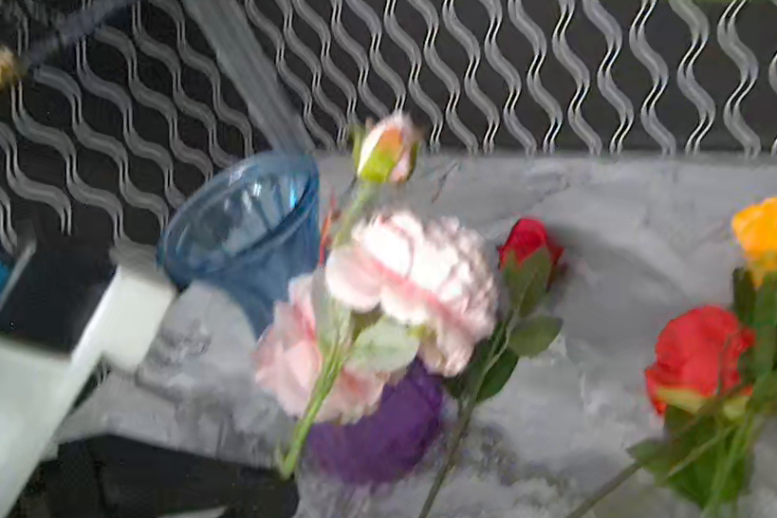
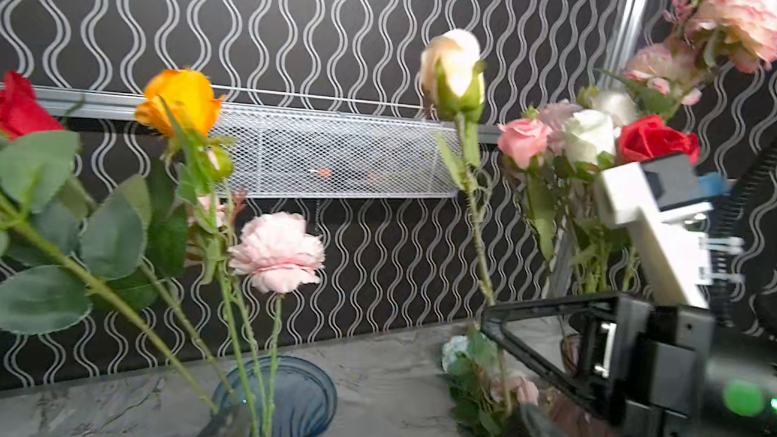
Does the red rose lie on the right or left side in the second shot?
Right
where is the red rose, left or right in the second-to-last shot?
Right
